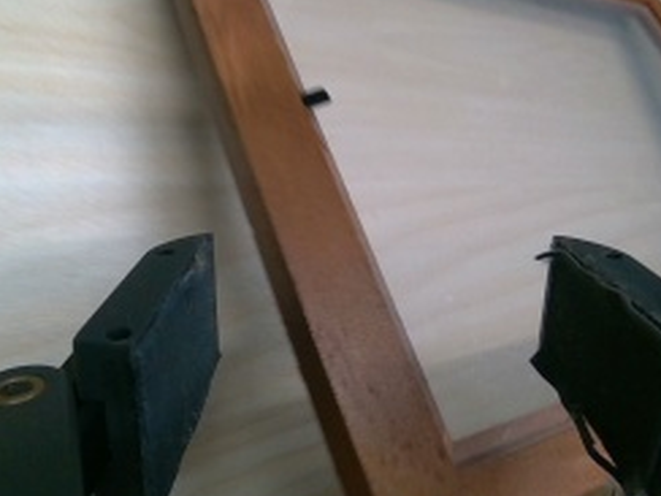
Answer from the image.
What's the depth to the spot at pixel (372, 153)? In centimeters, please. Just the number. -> 17.5
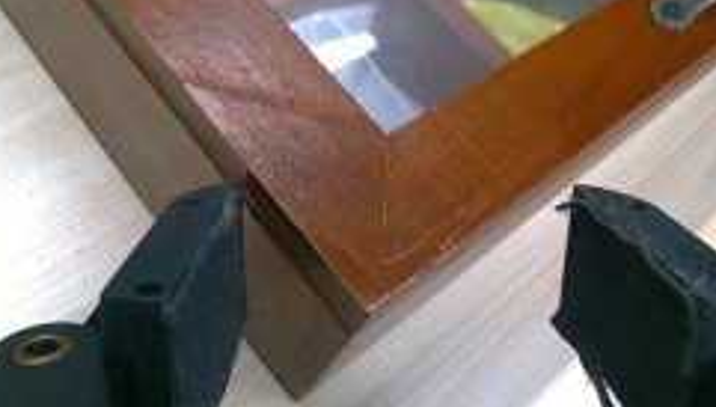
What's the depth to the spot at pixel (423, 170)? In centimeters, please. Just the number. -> 9.3
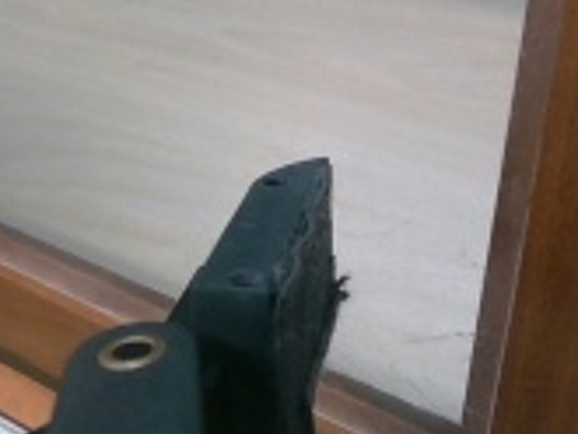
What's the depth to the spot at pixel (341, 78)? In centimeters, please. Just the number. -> 26.2
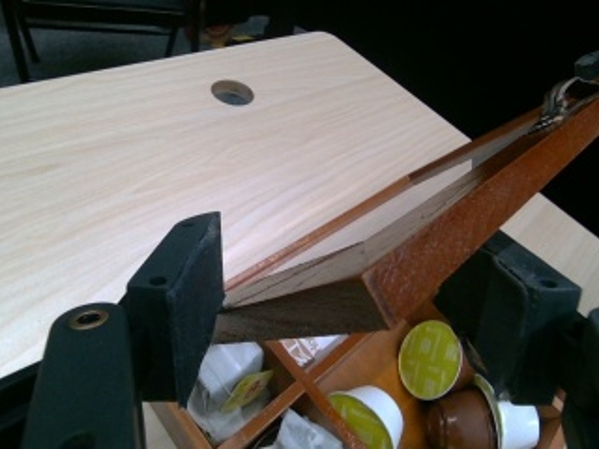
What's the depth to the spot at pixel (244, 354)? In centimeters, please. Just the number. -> 23.3
